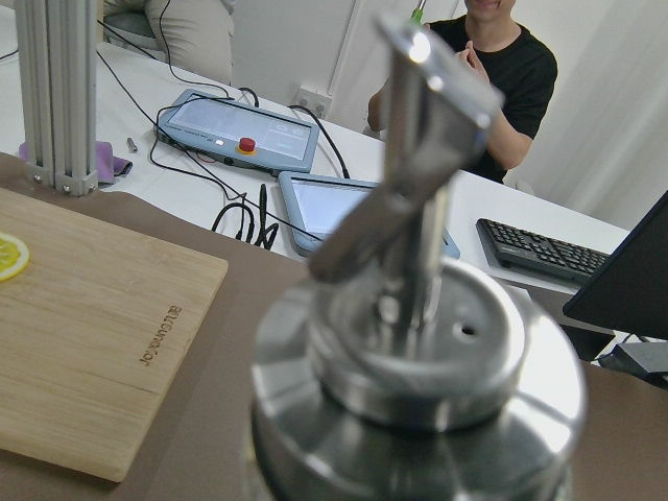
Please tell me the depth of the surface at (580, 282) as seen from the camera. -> 916 mm
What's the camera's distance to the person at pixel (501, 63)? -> 1347 mm
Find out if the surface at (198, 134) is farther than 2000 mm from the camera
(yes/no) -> No
